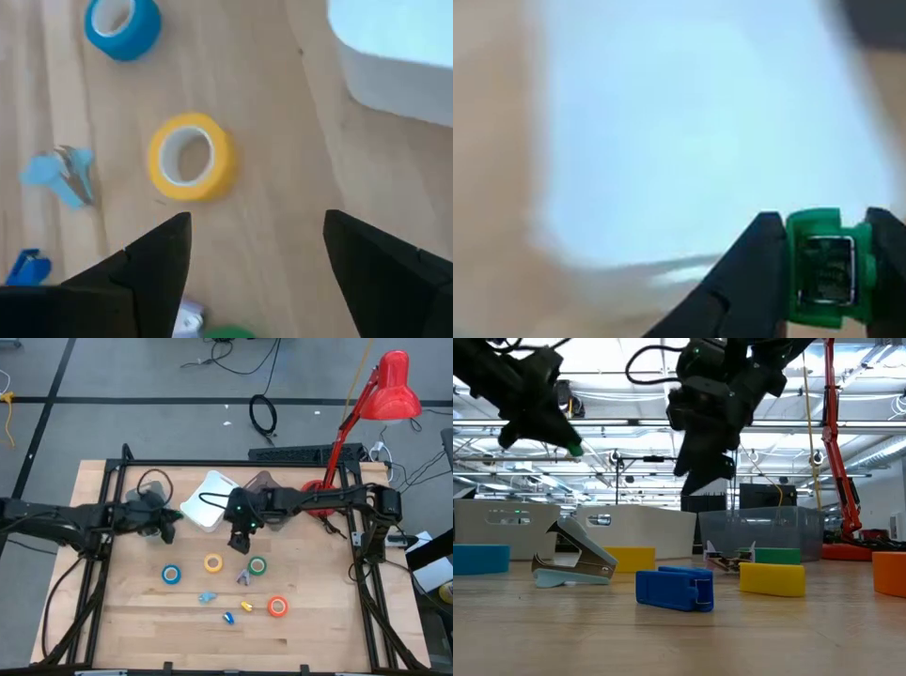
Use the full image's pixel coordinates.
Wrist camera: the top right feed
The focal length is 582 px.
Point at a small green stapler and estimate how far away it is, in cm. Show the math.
Pixel: (824, 278)
Endpoints: (830, 208), (833, 328)
Size in pixels = sqrt((833 - 830)**2 + (328 - 208)**2) = 120 px
Physical size ~ 1.9 cm
Distance from the camera = focal length * physical size / size in pixels = 582 * 1.9 / 120 = 9.2 cm
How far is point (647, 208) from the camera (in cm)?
21.9
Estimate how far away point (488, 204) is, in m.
0.270
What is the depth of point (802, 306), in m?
0.092
